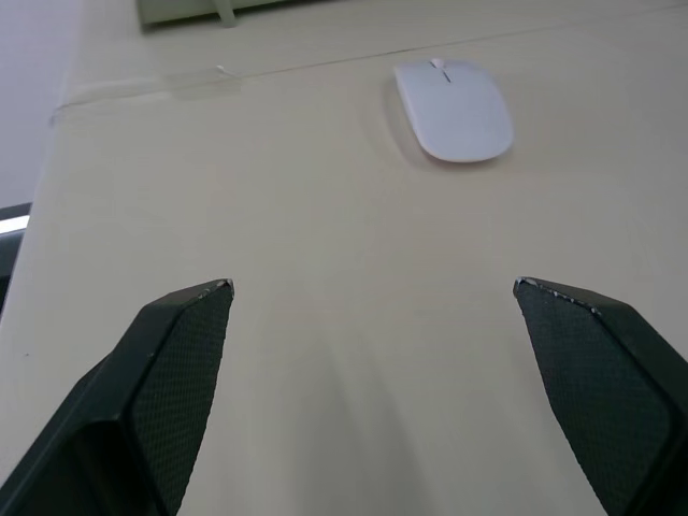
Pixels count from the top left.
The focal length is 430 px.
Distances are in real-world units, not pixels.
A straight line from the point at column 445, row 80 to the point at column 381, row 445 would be 26.6 centimetres long.
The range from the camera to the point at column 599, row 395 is 7.0 centimetres.
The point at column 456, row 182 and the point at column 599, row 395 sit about 18.6 centimetres from each other.
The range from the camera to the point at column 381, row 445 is 14.8 centimetres.
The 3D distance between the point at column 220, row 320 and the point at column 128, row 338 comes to 2.6 centimetres.
